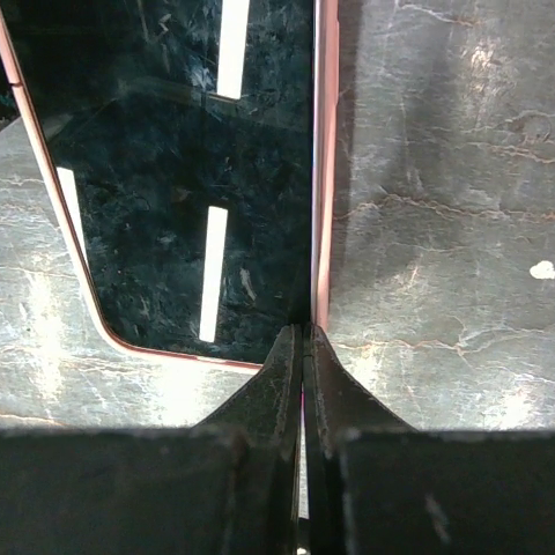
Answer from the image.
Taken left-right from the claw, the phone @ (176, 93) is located 3.1 centimetres to the left.
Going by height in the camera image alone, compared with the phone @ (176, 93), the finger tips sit lower.
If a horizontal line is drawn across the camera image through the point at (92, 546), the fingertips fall above it.
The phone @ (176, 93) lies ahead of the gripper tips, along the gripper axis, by 3.3 centimetres.
